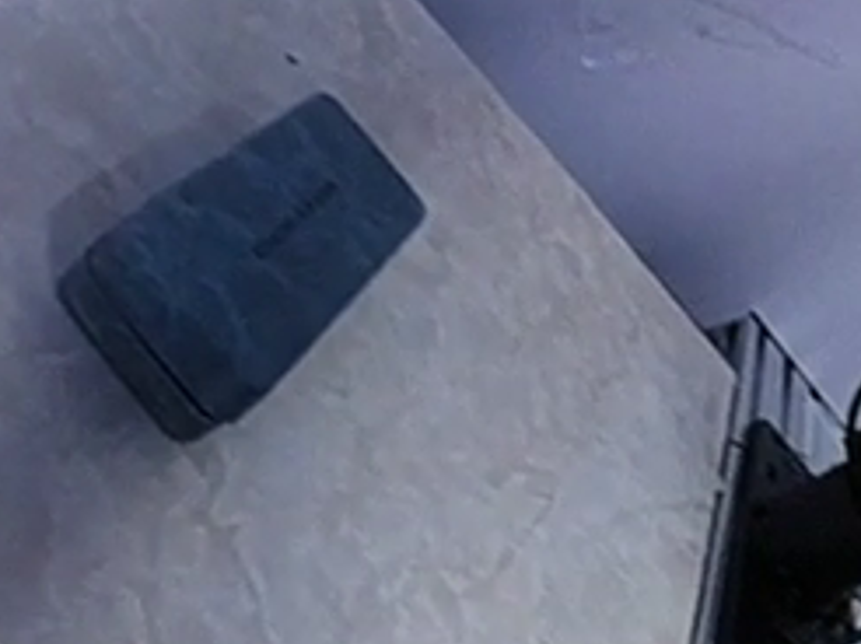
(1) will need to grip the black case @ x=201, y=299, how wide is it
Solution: About 6.5 centimetres across.
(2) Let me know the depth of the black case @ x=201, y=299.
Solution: It's roughly 36.0 centimetres from the lens.
